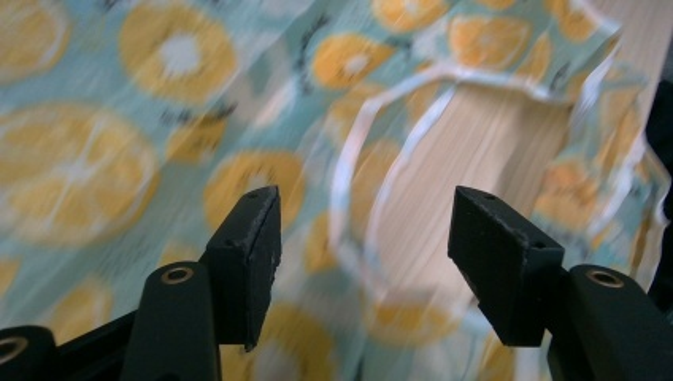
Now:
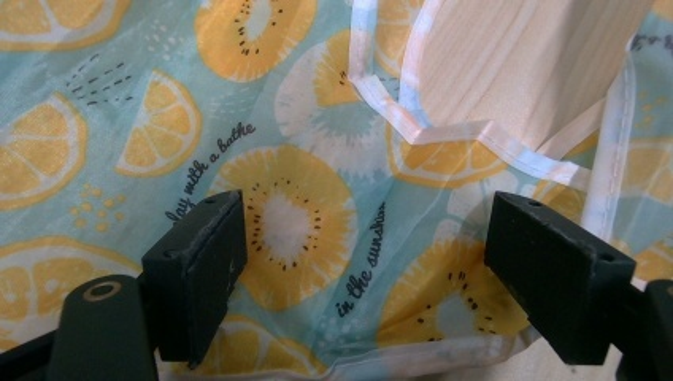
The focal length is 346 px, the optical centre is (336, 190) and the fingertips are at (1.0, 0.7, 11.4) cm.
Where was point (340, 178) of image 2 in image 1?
[324, 330]
